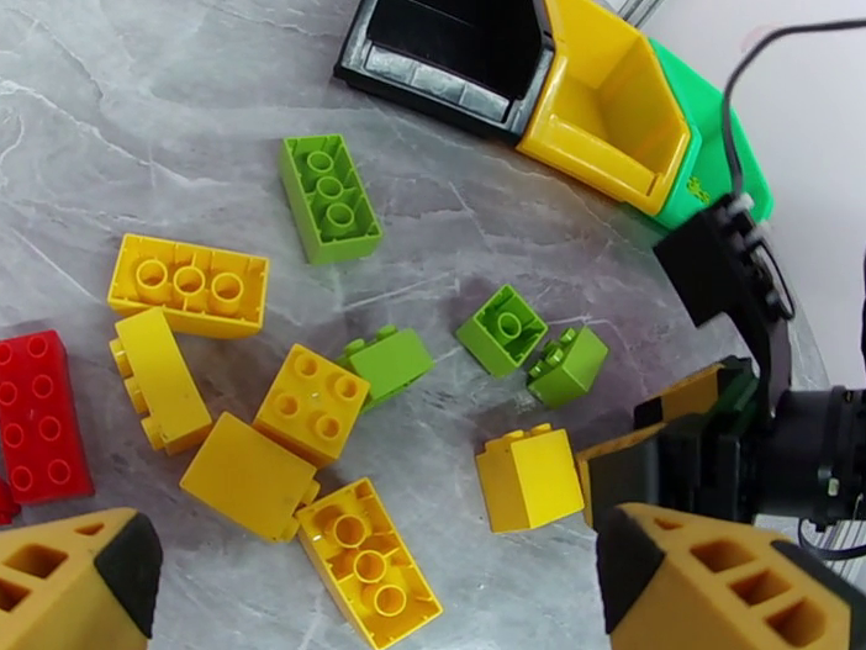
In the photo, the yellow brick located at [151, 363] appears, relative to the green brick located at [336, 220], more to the left.
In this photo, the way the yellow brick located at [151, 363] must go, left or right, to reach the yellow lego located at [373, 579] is right.
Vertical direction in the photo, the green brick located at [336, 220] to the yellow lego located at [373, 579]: down.
